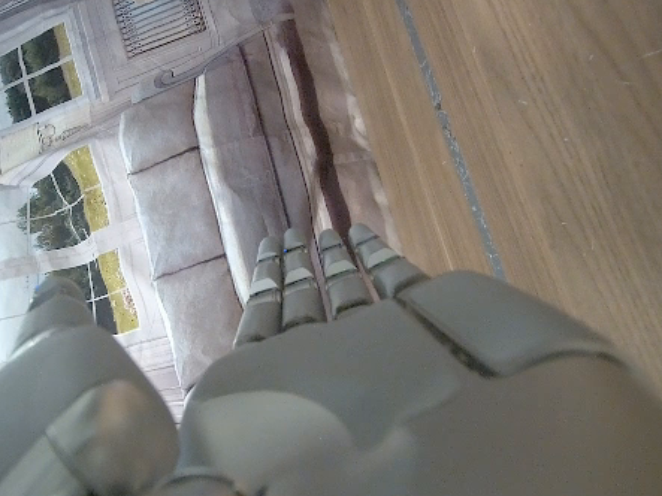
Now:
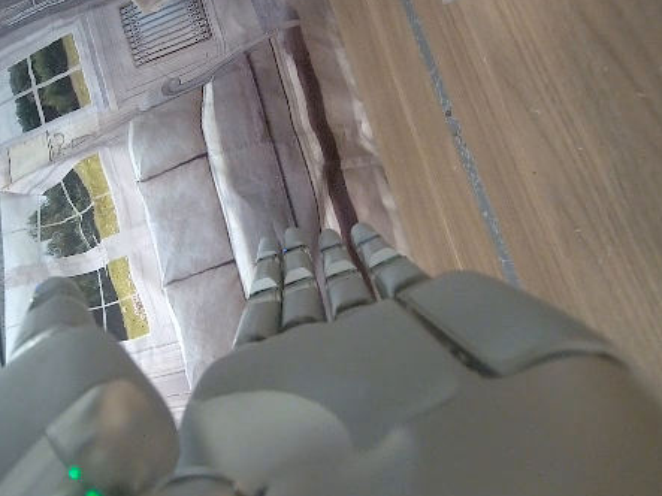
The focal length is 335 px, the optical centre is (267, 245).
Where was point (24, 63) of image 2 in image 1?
[15, 53]
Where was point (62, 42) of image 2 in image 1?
[53, 32]
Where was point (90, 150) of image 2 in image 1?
[80, 141]
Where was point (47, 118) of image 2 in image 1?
[37, 109]
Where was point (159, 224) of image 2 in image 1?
[149, 218]
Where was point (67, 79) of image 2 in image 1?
[59, 70]
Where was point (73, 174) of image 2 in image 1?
[63, 165]
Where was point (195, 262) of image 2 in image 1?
[185, 256]
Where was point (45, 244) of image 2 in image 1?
[35, 236]
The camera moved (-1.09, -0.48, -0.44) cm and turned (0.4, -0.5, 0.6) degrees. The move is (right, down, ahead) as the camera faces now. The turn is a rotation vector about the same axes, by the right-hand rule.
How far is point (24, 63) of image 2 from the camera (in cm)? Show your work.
Same point in image 1: (15, 53)
Lens distortion: small, but non-square pixels can throw off triangulation
Depth by eye ≈ 80.0 cm
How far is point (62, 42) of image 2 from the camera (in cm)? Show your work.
Same point in image 1: (53, 32)
Lens distortion: small, but non-square pixels can throw off triangulation
Depth by eye ≈ 78.7 cm
